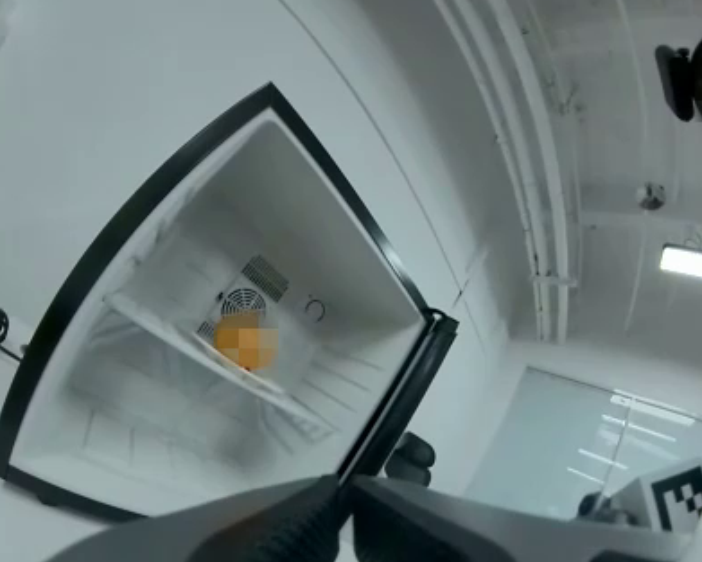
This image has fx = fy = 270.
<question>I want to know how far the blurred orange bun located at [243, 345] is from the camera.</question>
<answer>roughly 0.338 meters</answer>
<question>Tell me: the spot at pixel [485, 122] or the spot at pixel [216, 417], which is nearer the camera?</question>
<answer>the spot at pixel [216, 417]</answer>
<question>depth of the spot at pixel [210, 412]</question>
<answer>roughly 0.413 meters</answer>
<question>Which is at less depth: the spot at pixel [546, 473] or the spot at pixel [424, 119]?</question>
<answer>the spot at pixel [424, 119]</answer>
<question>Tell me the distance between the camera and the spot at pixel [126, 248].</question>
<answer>roughly 0.189 meters</answer>
